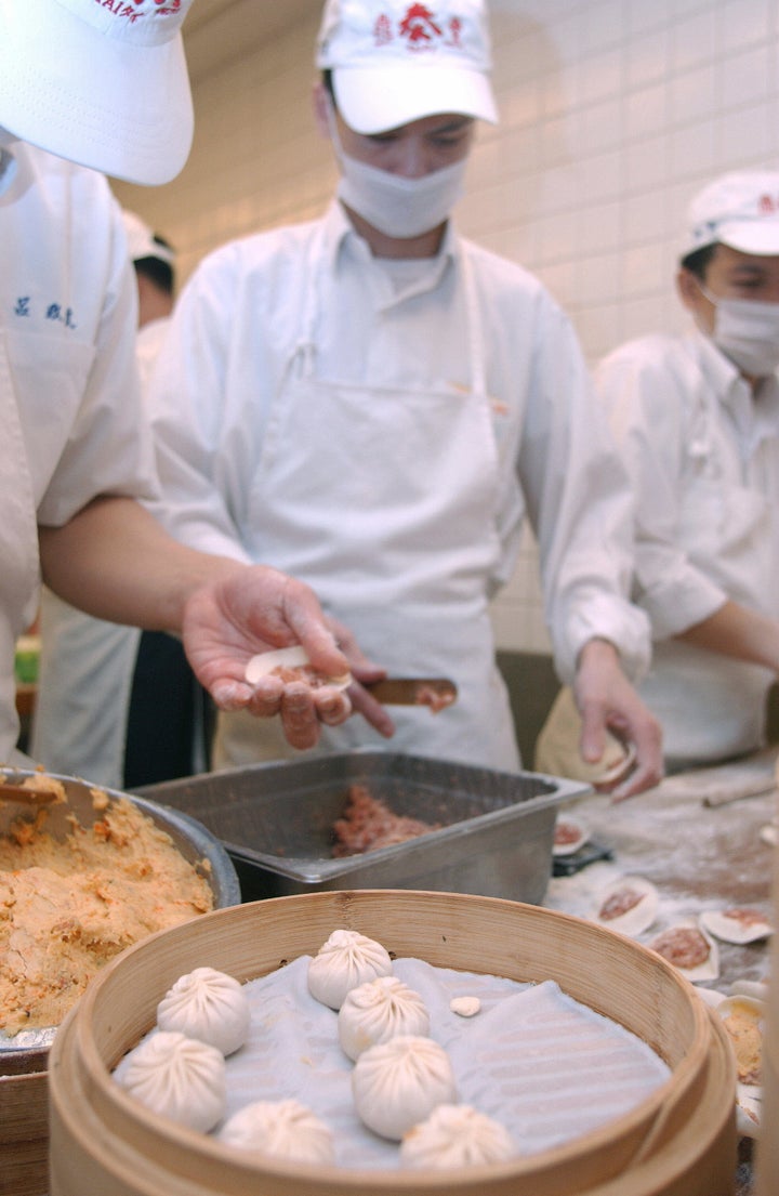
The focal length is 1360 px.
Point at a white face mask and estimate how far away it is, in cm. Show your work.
Pixel: (400, 196)
Edge pixels: (339, 192), (457, 201)
Apparent size = sqrt((457 - 339)**2 + (201 - 192)**2) = 118 px
Actual size ~ 12.2 cm
Depth = focal length * actual size / apparent size = 1360 * 12.2 / 118 = 140.6 cm
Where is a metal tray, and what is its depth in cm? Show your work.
Pixel: (410, 785)
Edge pixels: (141, 792), (553, 831)
Apparent size = sqrt((553 - 141)**2 + (831 - 792)**2) = 414 px
Actual size ~ 34.7 cm
Depth = focal length * actual size / apparent size = 1360 * 34.7 / 414 = 114.0 cm
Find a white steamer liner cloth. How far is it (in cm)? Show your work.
Pixel: (488, 1056)
Edge pixels: (129, 1056), (669, 1070)
Apparent size = sqrt((669 - 129)**2 + (1070 - 1056)**2) = 540 px
Actual size ~ 28.5 cm
Depth = focal length * actual size / apparent size = 1360 * 28.5 / 540 = 71.8 cm
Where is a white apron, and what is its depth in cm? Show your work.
Pixel: (386, 543)
Edge pixels: (314, 238), (414, 751)
Apparent size = sqrt((414 - 314)**2 + (751 - 238)**2) = 523 px
Actual size ~ 54.8 cm
Depth = focal length * actual size / apparent size = 1360 * 54.8 / 523 = 142.5 cm
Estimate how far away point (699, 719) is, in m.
1.761
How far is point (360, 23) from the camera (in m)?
1.332
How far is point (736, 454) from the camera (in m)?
1.814
